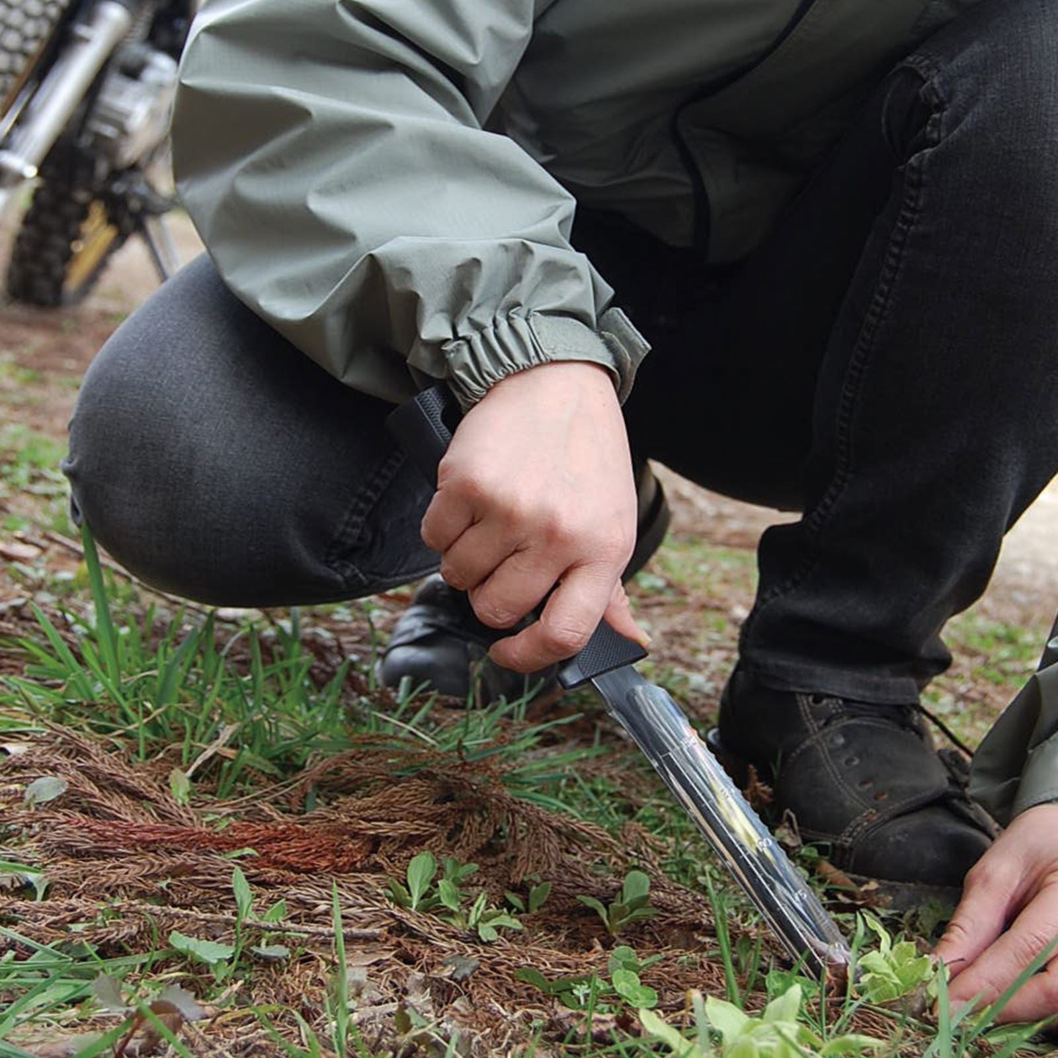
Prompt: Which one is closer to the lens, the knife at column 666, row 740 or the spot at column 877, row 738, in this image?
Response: knife at column 666, row 740

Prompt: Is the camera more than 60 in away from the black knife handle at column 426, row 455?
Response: No

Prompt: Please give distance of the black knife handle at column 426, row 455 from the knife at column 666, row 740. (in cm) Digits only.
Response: 15.5

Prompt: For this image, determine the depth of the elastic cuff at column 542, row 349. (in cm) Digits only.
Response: 80.1

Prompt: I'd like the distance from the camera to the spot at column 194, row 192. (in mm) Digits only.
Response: 902

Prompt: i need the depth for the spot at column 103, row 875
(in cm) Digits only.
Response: 77.1

